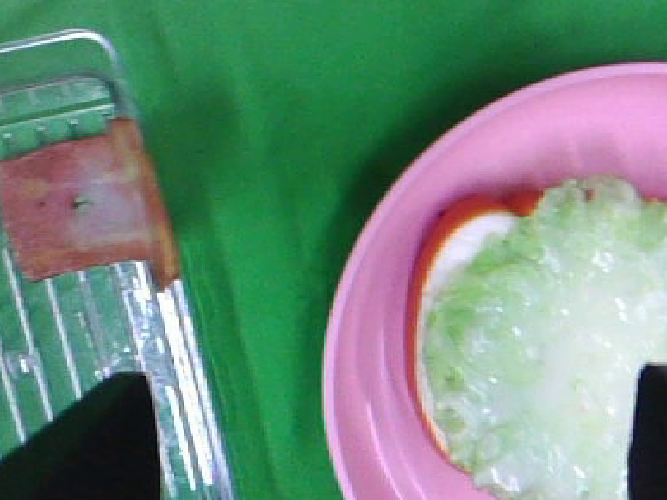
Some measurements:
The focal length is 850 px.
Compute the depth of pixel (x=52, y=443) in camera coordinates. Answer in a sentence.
Seen from the camera, pixel (x=52, y=443) lies at a depth of 98 mm.
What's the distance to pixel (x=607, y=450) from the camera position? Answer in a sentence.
Pixel (x=607, y=450) is at a depth of 283 mm.
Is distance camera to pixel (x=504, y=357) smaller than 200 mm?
No.
